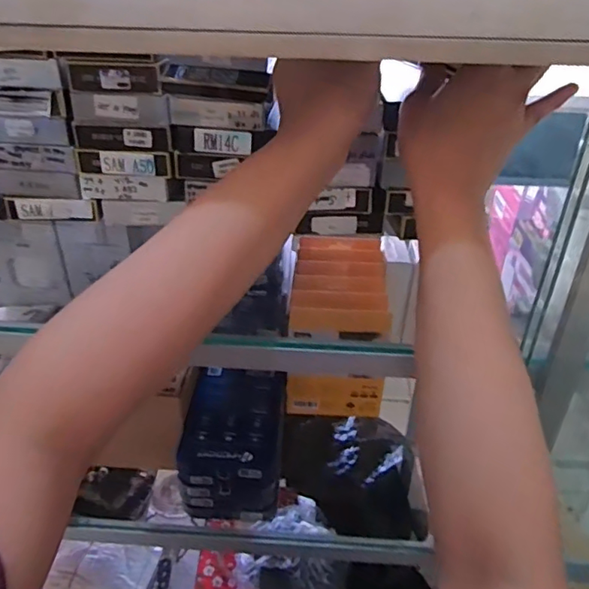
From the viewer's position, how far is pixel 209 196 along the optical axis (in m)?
0.301

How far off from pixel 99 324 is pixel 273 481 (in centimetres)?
27.8

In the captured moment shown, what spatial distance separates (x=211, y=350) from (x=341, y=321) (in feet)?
0.712

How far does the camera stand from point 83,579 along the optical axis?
646 millimetres

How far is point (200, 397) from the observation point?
0.549 metres

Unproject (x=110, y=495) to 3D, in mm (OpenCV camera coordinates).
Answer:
(-252, 275, 734)

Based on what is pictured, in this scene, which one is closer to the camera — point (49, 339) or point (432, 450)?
point (49, 339)

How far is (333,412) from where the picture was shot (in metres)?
0.616

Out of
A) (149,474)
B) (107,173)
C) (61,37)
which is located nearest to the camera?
(61,37)

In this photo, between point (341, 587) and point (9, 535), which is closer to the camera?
point (9, 535)

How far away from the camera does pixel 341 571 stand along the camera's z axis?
62.4cm

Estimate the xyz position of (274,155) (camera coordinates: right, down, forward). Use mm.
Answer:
(-11, -77, 297)

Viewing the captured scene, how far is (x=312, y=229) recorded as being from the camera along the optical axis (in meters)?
0.510

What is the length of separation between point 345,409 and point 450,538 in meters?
0.312

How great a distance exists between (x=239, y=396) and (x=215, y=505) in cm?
10.8

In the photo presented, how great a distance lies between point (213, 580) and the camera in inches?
25.93

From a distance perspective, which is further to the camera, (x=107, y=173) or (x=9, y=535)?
(x=107, y=173)

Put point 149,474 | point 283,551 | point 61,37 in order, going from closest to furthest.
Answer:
point 61,37
point 283,551
point 149,474

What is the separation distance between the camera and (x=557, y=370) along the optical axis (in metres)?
0.340

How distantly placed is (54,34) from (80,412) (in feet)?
0.574

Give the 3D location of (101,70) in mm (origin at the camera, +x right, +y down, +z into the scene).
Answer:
(-164, -190, 455)

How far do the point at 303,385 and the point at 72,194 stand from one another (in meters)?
0.311

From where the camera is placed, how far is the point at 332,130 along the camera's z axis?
0.303m
